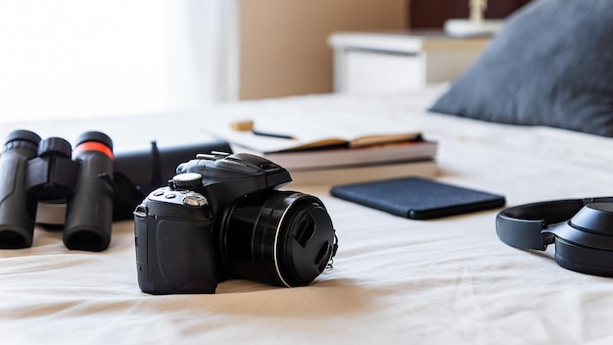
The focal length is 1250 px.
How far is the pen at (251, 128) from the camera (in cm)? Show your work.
Edges: (230, 123), (295, 138)
True size parallel to the image plane ≈ 8.8 cm
Size in the image = √((295 - 230)² + (138 - 123)²) = 67 px
Depth = focal length · true size / size in the image = 1250 · 8.8 / 67 = 164.2 cm
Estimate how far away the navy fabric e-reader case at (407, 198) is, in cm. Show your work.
Edges: (333, 196), (503, 196)
True size parallel to the image plane ≈ 18.9 cm
Size in the image = 503 - 333 = 170 px
Depth = focal length · true size / size in the image = 1250 · 18.9 / 170 = 139.0 cm
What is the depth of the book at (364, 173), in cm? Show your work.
Edges: (292, 180), (437, 168)
True size parallel to the image plane ≈ 17.9 cm
Size in the image = √((437 - 292)² + (180 - 168)²) = 145 px
Depth = focal length · true size / size in the image = 1250 · 17.9 / 145 = 154.3 cm
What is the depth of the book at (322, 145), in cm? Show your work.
Edges: (234, 149), (433, 140)
True size parallel to the image plane ≈ 24.9 cm
Size in the image = √((433 - 234)² + (149 - 140)²) = 199 px
Depth = focal length · true size / size in the image = 1250 · 24.9 / 199 = 156.4 cm
